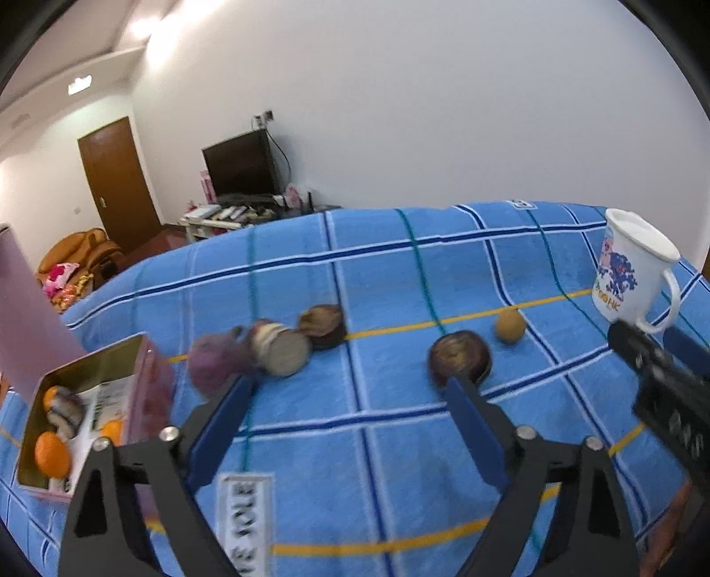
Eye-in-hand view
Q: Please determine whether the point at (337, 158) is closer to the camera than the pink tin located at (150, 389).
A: no
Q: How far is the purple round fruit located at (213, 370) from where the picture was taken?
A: That's 6.2 inches.
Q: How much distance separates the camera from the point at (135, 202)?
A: I'd estimate 116.3 inches.
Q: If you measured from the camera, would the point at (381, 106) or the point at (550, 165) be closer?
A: The point at (550, 165), I think.
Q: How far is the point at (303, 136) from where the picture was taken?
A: 53.0 inches.
